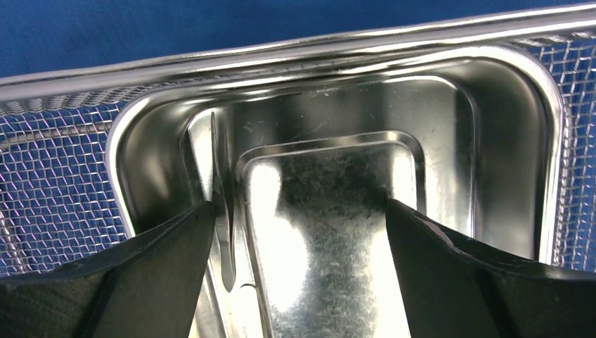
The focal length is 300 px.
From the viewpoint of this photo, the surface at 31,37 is 14.5 centimeters away.
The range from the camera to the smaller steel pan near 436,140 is 14.1 centimeters.
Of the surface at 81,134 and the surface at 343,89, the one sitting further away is the surface at 81,134.
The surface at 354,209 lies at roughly 15.0 centimeters from the camera.
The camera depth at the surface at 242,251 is 15.8 centimeters.
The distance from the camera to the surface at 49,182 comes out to 16.6 centimeters.
